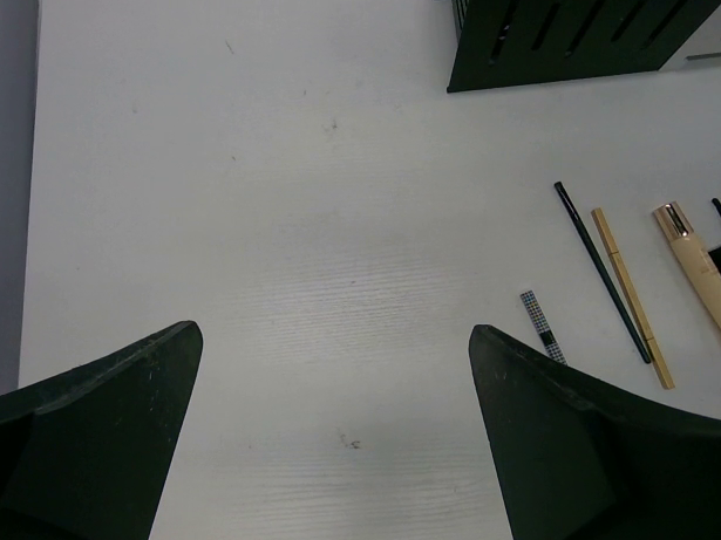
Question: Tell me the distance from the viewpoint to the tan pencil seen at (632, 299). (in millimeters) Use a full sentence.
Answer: The tan pencil seen at (632, 299) is at a depth of 368 millimeters.

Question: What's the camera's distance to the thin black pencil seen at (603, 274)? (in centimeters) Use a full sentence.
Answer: The thin black pencil seen at (603, 274) has a depth from the camera of 37.4 centimeters.

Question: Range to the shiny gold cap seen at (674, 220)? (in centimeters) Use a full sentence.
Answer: From where the picture was taken, the shiny gold cap seen at (674, 220) is about 36.8 centimeters away.

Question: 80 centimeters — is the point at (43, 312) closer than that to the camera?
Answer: yes

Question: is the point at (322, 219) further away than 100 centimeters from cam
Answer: no

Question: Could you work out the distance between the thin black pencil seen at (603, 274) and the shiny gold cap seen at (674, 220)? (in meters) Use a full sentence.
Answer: The actual distance between the thin black pencil seen at (603, 274) and the shiny gold cap seen at (674, 220) is close to 0.069 meters.

